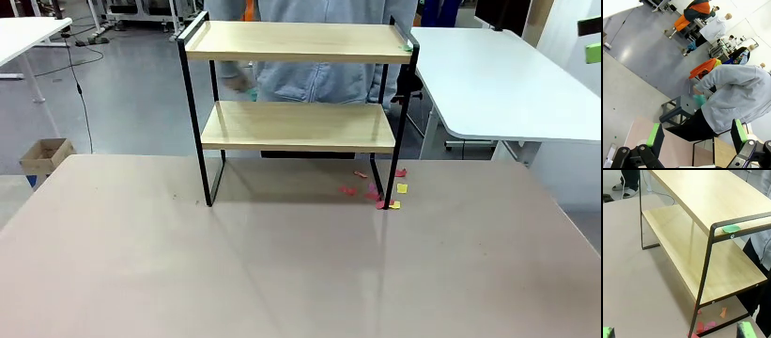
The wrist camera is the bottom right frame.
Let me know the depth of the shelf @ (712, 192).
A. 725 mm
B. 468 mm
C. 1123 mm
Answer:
B
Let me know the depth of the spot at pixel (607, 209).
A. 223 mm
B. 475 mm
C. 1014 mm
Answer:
C
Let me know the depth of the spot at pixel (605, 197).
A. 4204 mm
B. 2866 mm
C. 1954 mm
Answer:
B
